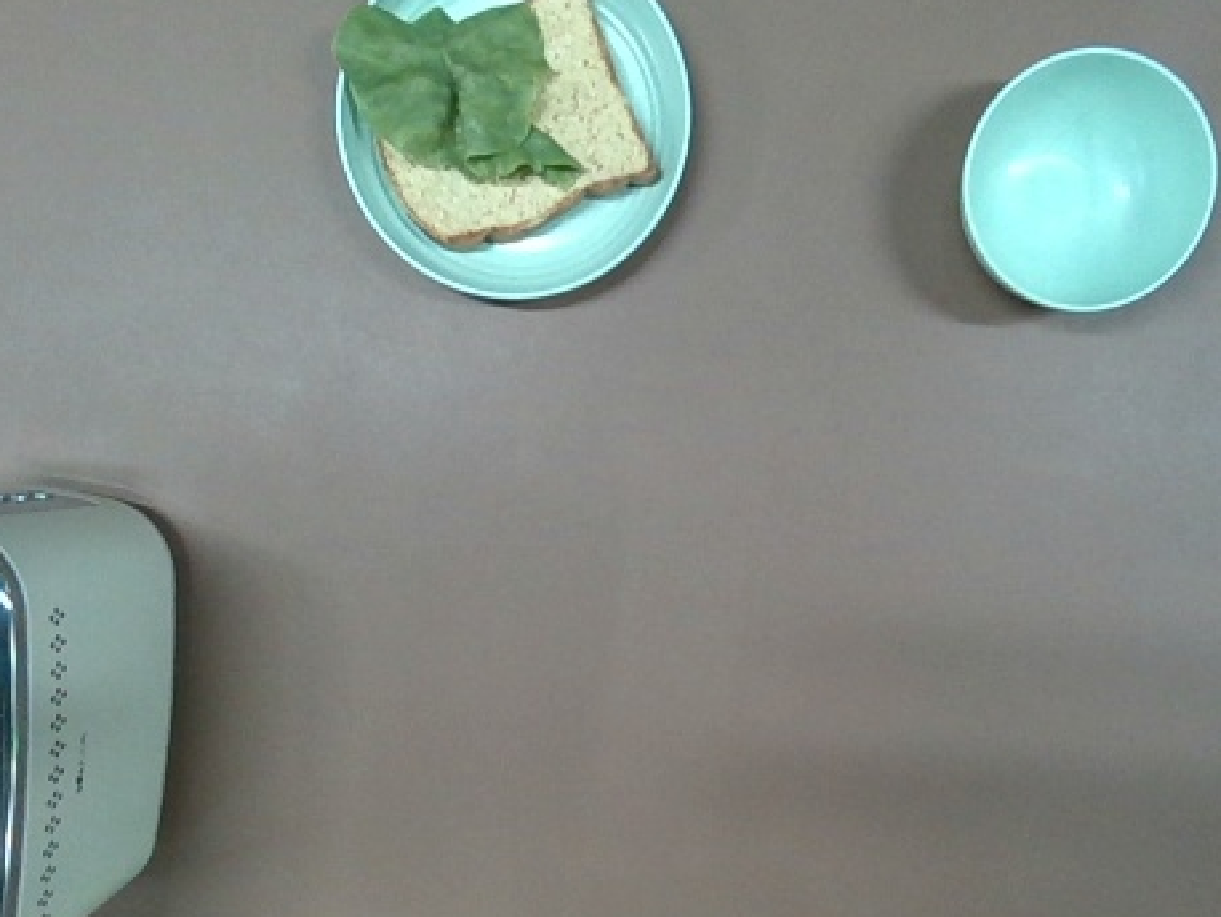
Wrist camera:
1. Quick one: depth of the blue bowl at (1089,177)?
22.8 inches.
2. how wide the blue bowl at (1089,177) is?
5.2 inches.
